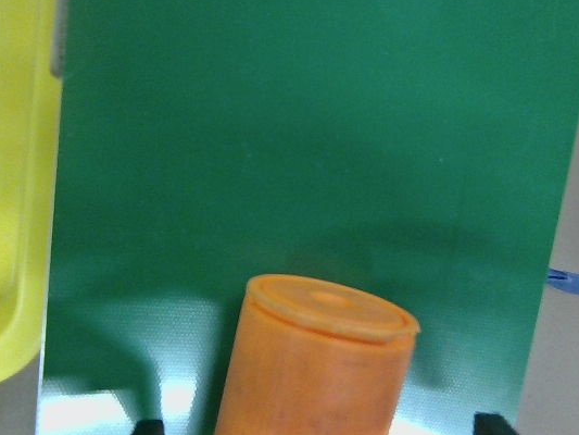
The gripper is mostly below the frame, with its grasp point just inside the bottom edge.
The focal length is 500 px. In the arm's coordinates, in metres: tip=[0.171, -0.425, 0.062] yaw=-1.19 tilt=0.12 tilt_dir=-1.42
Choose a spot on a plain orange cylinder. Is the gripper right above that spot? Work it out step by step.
Plain orange cylinder: pixel (323, 349)
Going straight down, the gripper lands at: (316, 431)
Offset right in the picture ≈ -0.004 m
Offset up in the picture ≈ 0.037 m
Picture right, in the arm's axes = (cos(yaw), sin(yaw)) = (cos(-1.19), sin(-1.19)) = (0.372, -0.928)
Picture up, in the arm's axes = (-sin(yaw), cos(yaw)) = (0.928, 0.372)
Move = offset right × picture right + offset up × picture up = -0.004 × (0.372, -0.928) + 0.037 × (0.928, 0.372) = (0.033, 0.017) m
Target = tip + move = (0.171, -0.425) + (0.033, 0.017) = (0.204, -0.408) m
Length of the move = √(0.033² + 0.017²) = 0.037 m
Lined up (within 0.02 m)? 0.037 ≥ 0.02, so no
